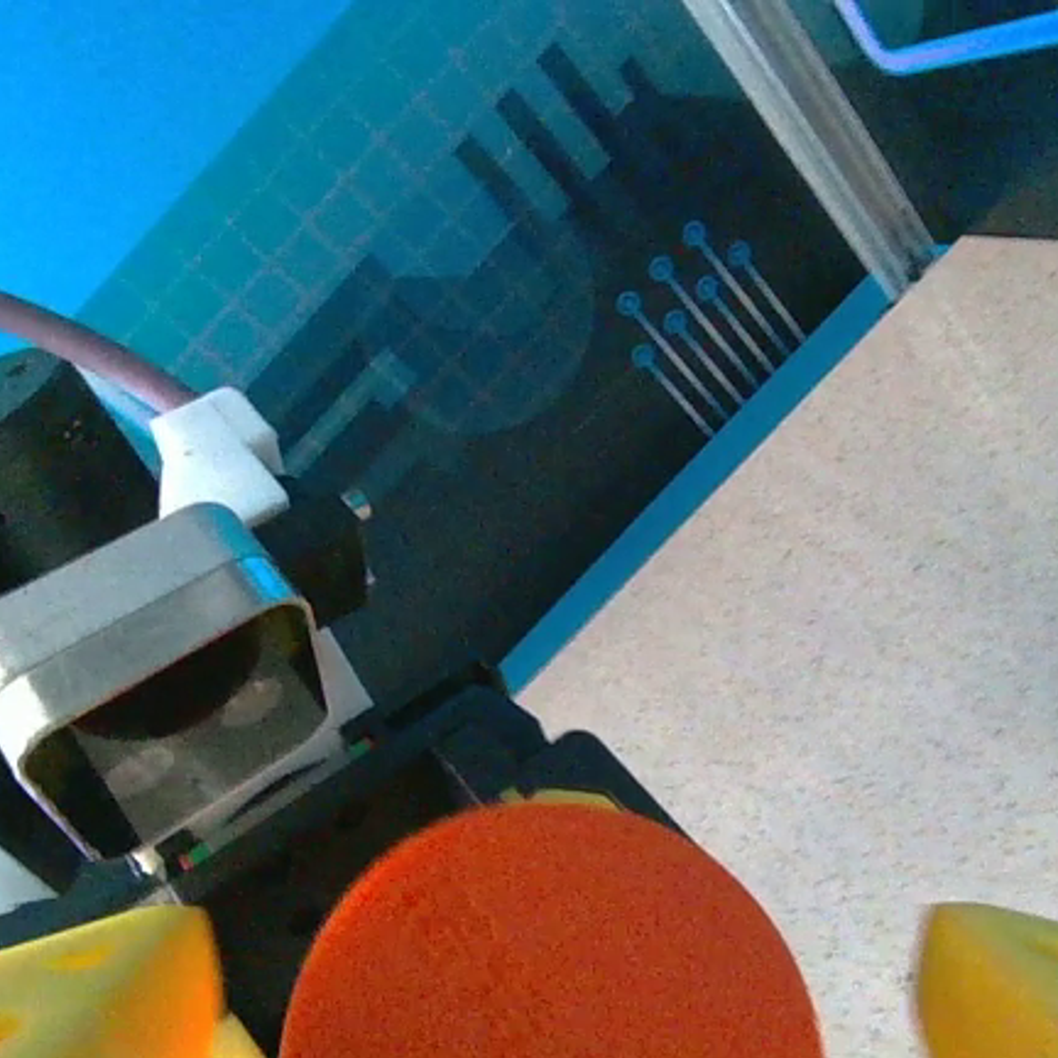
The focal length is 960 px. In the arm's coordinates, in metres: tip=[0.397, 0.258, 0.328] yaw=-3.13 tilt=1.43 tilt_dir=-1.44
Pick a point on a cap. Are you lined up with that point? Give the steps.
Cap: pixel (549, 995)
Going straight down, the gripper lands at: (563, 953)
Gap right in the image ≈ 0.000 m
Gap up in the image ≈ -0.006 m
Image right, in the arm's axes = (cos(yaw), sin(yaw)) = (cos(-3.13), sin(-3.13)) = (-1.000, -0.012)
Image up, in the arm's axes = (-sin(yaw), cos(yaw)) = (0.012, -1.000)
Move = gap right × image right + gap up × image up = 0.000 × (-1.000, -0.012) + (-0.006) × (0.012, -1.000) = (0.000, 0.006) m
New position = tip + move = (0.397, 0.258) + (0.000, 0.006) = (0.397, 0.264) m
Distance to move = √(0.000² + 0.006²) = 0.006 m
Lined up (within 0.02 m)? 0.006 < 0.02, so yes
